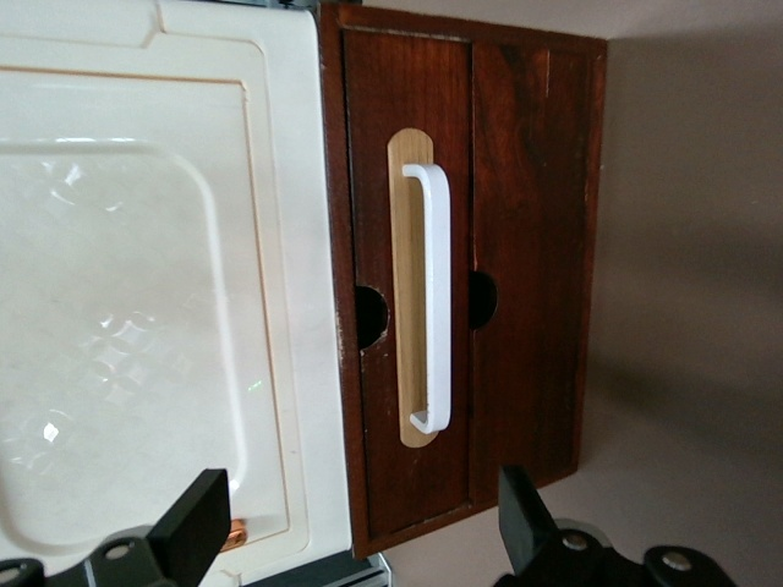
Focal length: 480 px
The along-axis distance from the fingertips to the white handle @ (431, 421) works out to 0.126 metres.
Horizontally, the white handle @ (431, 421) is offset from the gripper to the right.
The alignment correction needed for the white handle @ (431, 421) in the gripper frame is 0.035 metres to the right and 0.044 metres down.
